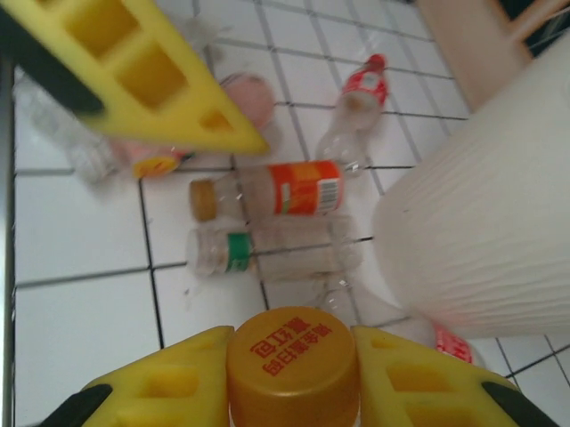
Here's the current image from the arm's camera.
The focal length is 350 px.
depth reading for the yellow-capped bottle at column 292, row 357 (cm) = 7.5
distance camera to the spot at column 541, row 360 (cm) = 46.5
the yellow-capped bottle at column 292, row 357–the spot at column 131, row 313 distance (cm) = 25.6
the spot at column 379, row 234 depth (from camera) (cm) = 41.8
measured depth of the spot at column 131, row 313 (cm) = 29.0
